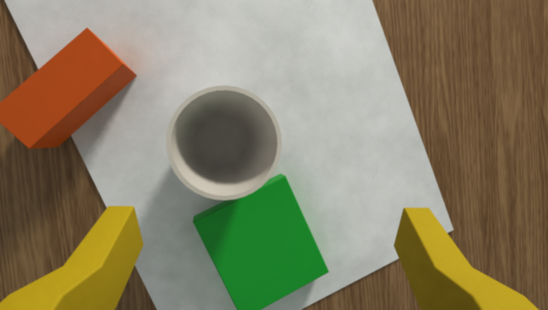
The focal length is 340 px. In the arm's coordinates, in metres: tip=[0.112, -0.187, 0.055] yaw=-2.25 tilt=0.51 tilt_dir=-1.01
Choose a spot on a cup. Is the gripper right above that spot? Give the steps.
Cup: pixel (223, 143)
Spot straight below the gripper: (238, 181)
Offset right in the image ≈ -0.009 m
Offset up in the image ≈ 0.027 m
Image right, in the arm's axes = (cos(yaw), sin(yaw)) = (cos(-2.25), sin(-2.25)) = (-0.628, -0.778)
Image up, in the arm's axes = (-sin(yaw), cos(yaw)) = (0.778, -0.628)
Move = offset right × image right + offset up × image up = -0.009 × (-0.628, -0.778) + 0.027 × (0.778, -0.628) = (0.027, -0.010) m
Goal = tip + move = (0.112, -0.187) + (0.027, -0.010) = (0.139, -0.197) m
Length of the move = √(0.027² + (-0.010)²) = 0.029 m
Lined up (within 0.02 m)? 0.029 ≥ 0.02, so no
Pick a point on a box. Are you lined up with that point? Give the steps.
Box: pixel (261, 245)
Spot straight below the gripper: (238, 181)
Offset right in the image ≈ 0.022 m
Offset up in the image ≈ -0.058 m
Image right, in the arm's axes = (cos(yaw), sin(yaw)) = (cos(-2.25), sin(-2.25)) = (-0.628, -0.778)
Image up, in the arm's axes = (-sin(yaw), cos(yaw)) = (0.778, -0.628)
Move = offset right × image right + offset up × image up = 0.022 × (-0.628, -0.778) + (-0.058) × (0.778, -0.628) = (-0.059, 0.019) m
Goal = tip + move = (0.112, -0.187) + (-0.059, 0.019) = (0.053, -0.168) m
Length of the move = √((-0.059)² + 0.019²) = 0.062 m
Lined up (within 0.02 m)? 0.062 ≥ 0.02, so no
